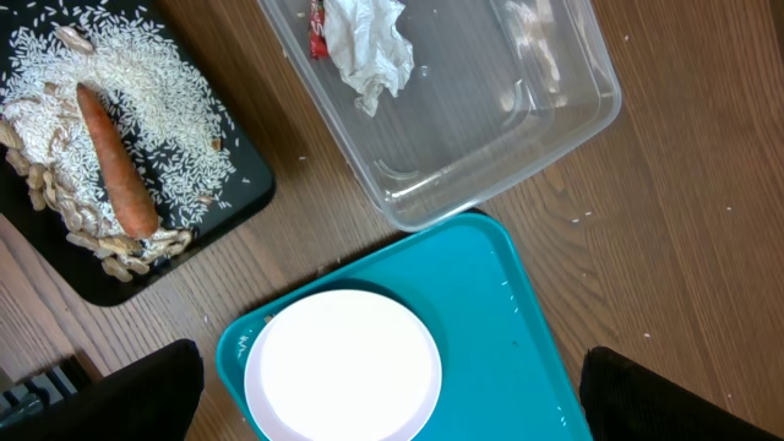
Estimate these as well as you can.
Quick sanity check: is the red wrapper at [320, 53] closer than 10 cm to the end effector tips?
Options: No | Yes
No

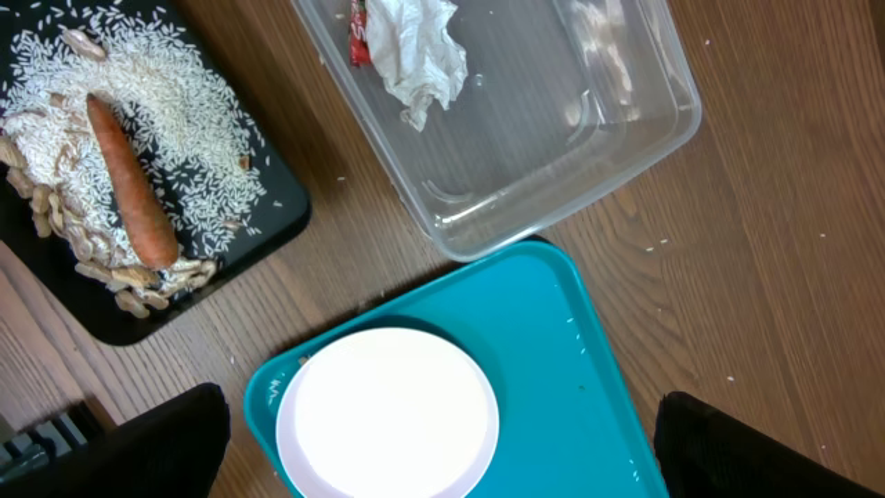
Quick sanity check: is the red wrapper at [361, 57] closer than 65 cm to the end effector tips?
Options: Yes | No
Yes

